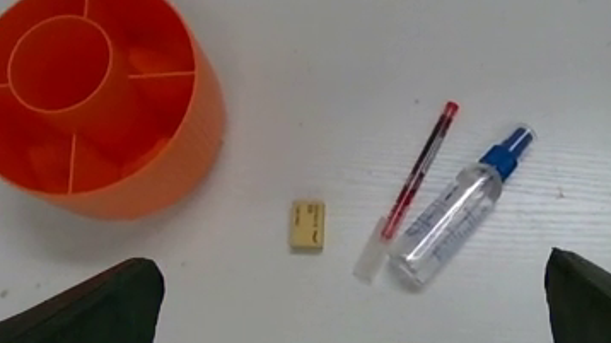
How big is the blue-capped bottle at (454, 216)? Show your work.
Real size ≈ 13.5 cm
Opposite edges: (400, 273), (533, 133)
Size in the image = sqrt((533 - 400)^2 + (273 - 133)^2) = 193 px
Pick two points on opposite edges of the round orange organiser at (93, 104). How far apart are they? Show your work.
Real size ≈ 16.0 cm
Opposite edges: (23, 1), (162, 208)
Size in the image = sqrt((162 - 23)^2 + (208 - 1)^2) = 249 px
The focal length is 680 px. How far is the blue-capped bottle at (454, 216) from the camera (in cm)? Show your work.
Distance = focal length * real size / size in the image = 680 * 13.5 / 193 = 47.6 cm
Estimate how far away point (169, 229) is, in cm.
48.0
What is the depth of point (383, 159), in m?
0.488
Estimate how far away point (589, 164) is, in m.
0.480
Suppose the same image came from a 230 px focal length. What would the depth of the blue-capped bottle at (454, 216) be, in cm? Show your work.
Distance = focal length * real size / size in the image = 230 * 13.5 / 193 = 16.1 cm
